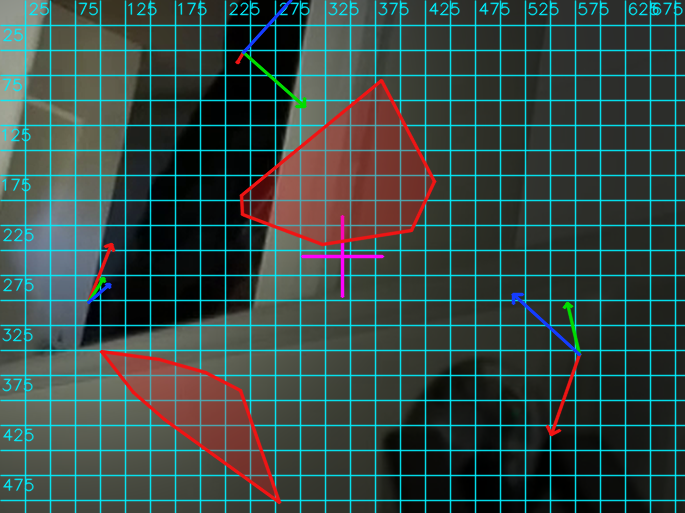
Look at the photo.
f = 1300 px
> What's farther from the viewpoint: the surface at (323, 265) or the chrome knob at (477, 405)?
surface at (323, 265)
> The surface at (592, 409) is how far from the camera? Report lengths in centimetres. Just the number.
20.0
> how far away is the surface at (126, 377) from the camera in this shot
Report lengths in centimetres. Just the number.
33.8
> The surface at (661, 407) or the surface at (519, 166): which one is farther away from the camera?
surface at (519, 166)
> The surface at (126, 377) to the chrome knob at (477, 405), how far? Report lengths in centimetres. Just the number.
17.0
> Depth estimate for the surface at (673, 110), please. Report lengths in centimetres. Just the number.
66.8
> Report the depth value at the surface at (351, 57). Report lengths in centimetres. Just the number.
90.0
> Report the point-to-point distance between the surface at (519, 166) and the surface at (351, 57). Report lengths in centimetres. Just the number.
20.0
